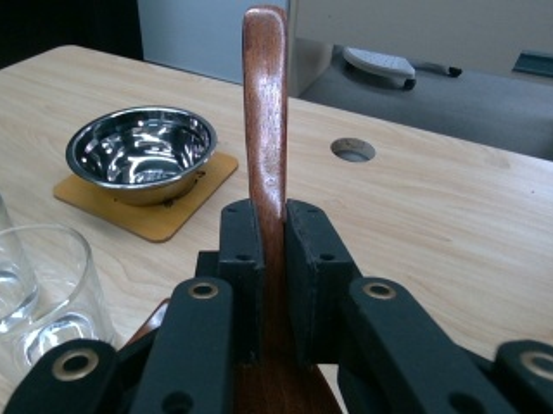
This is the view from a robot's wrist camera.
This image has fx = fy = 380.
(1) 20 centimeters of clearance, enough for the metal bowl?
1) No
2) Yes
Solution: 2
(2) What's the distance between the coaster seen at (152, 221) and the metal bowl seen at (140, 150)?
1) 2.0 centimeters
2) 9.4 centimeters
3) 4.4 centimeters
4) 0.9 centimeters
Solution: 2
